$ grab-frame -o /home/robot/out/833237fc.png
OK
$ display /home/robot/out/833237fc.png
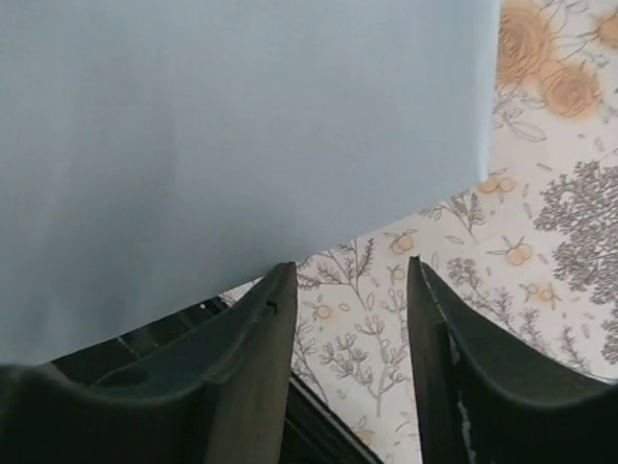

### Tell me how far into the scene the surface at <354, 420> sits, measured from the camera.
374 mm

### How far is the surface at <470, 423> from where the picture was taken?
65 mm

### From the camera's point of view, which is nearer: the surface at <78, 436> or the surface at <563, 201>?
The surface at <78, 436>

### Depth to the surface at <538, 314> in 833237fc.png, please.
328 mm

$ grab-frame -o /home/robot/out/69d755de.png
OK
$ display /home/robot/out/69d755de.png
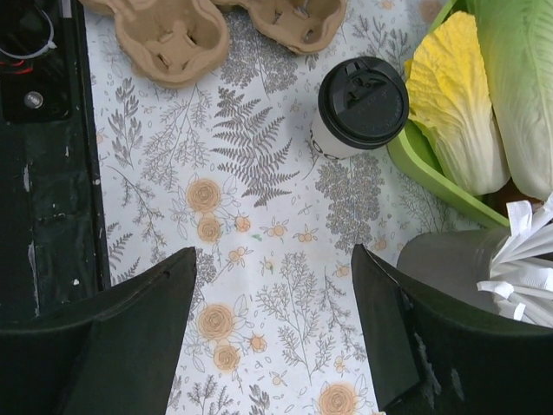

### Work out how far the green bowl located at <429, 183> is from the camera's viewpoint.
392 mm

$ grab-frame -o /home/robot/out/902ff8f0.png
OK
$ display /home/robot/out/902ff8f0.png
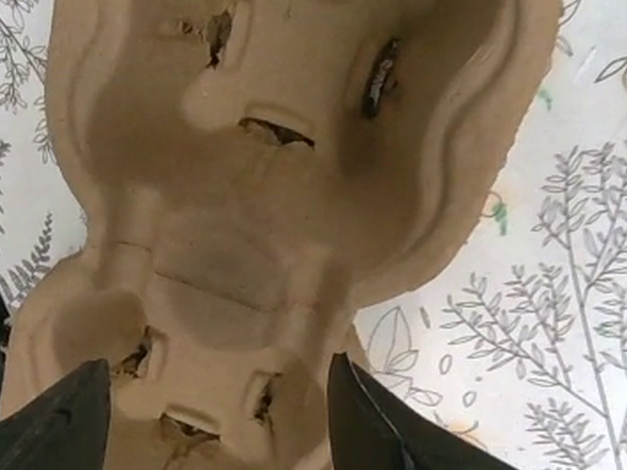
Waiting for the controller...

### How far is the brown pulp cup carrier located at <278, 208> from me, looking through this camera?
175 mm

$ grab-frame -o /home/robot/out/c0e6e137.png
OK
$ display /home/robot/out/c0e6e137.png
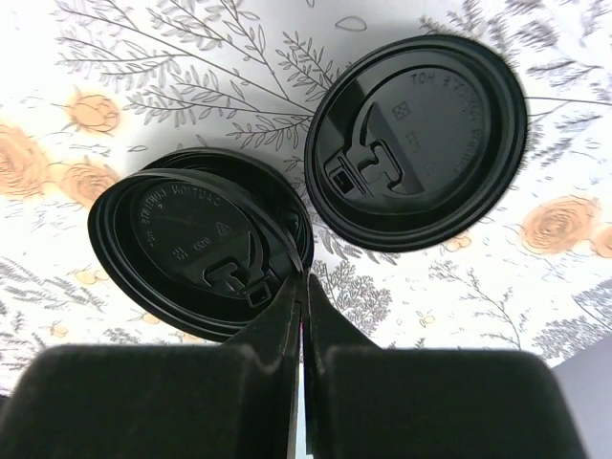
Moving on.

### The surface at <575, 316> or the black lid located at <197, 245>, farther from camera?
The surface at <575, 316>

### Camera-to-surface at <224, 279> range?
175 mm

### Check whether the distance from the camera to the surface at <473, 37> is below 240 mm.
Yes

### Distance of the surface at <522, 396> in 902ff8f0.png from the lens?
241 mm

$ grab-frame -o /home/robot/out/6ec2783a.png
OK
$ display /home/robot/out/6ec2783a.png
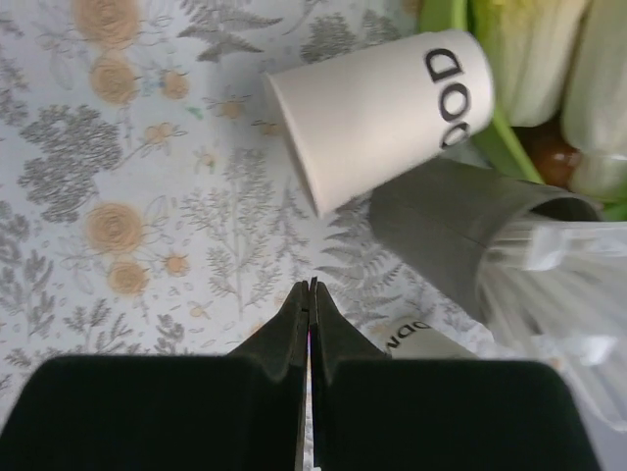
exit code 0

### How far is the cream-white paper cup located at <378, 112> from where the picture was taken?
186 mm

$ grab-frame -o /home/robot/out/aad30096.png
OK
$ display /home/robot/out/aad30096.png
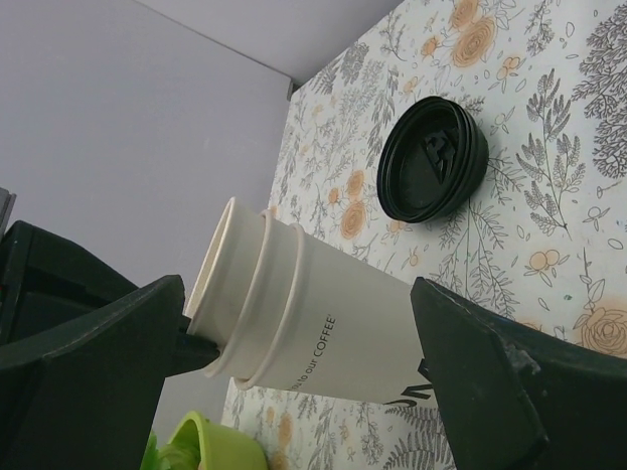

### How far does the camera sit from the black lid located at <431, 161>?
291 mm

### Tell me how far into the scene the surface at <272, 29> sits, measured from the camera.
566 mm

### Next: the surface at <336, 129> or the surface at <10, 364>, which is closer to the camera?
The surface at <10, 364>

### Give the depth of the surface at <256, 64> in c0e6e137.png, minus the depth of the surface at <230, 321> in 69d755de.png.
-241 mm

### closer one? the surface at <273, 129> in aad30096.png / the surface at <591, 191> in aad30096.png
The surface at <591, 191> in aad30096.png

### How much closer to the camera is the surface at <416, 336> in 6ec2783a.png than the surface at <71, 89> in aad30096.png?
118 mm

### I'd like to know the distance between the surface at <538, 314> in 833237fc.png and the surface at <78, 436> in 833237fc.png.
327 mm

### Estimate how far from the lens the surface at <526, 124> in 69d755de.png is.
327 mm

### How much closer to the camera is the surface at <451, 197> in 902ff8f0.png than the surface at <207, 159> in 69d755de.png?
254 mm

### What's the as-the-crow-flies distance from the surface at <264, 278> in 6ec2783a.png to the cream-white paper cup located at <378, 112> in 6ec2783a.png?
206 mm

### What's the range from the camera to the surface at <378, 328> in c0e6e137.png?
251 mm

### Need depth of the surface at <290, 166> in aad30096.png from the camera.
571 mm

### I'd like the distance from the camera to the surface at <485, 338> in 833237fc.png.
91 mm

